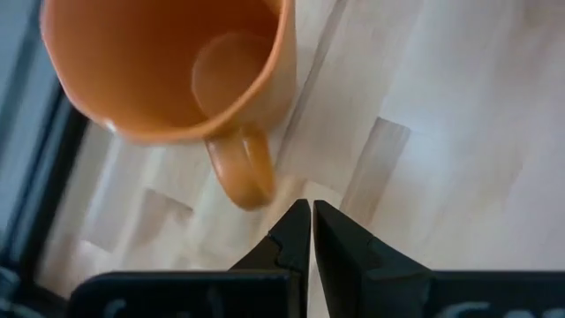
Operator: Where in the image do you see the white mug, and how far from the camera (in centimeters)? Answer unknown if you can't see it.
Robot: unknown
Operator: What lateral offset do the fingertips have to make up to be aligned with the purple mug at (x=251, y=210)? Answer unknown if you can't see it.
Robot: unknown
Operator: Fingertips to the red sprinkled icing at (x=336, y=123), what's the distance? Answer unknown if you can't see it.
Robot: unknown
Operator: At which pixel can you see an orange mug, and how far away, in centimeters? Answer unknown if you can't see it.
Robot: (x=168, y=71), 16.6 cm
